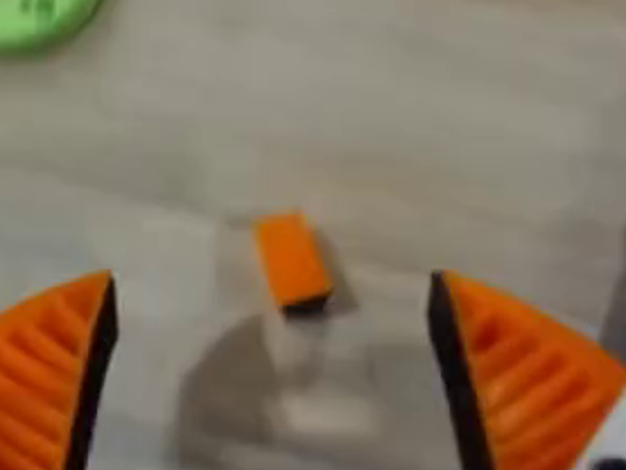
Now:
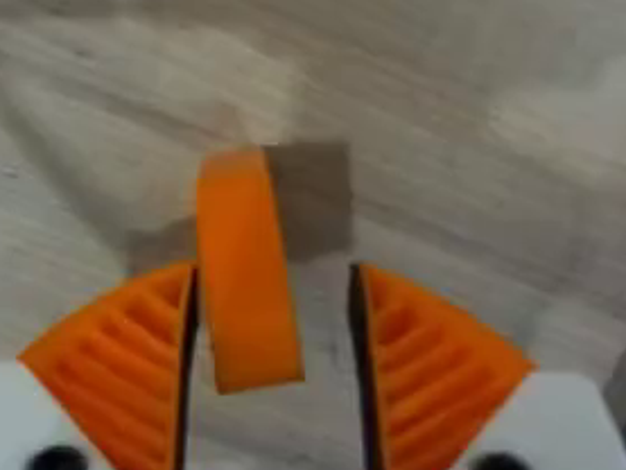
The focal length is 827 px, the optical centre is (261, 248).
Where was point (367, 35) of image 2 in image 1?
[360, 148]
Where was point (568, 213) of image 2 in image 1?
[524, 249]
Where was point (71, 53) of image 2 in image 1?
[168, 182]
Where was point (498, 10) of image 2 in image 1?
[443, 122]
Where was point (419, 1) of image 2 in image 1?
[390, 123]
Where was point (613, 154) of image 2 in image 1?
[545, 205]
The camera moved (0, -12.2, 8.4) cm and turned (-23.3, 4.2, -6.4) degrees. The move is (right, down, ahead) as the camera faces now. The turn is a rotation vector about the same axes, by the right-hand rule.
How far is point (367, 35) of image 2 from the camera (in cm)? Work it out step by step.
Same point in image 1: (360, 148)
Lens distortion: small
With the camera's turn undone = (360, 148) rotated by (23.3, -4.2, 6.4) degrees = (341, -220)
Disparity in y = -220 - 35 = -255 px
Pixels from centre = -220 - 248 = -468 px
Depth = (focal length · move down - pixels from centre · move ahead) / disparity = (827 · (-12.2) - (-468) · 8.4) / (-255) = (-10089.4 - (-3931.2)) / (-255) = -6158.2 / (-255) = 24.1 cm
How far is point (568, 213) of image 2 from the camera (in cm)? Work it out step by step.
Same point in image 1: (524, 249)
Lens distortion: small
With the camera's turn undone = (524, 249) rotated by (23.3, -4.2, 6.4) degrees = (494, -73)
Disparity in y = -73 - 213 = -286 px
Pixels from centre = -73 - 248 = -321 px
Depth = (focal length · move down - pixels from centre · move ahead) / disparity = (827 · (-12.2) - (-321) · 8.4) / (-286) = (-10089.4 - (-2696.4)) / (-286) = -7393 / (-286) = 25.8 cm
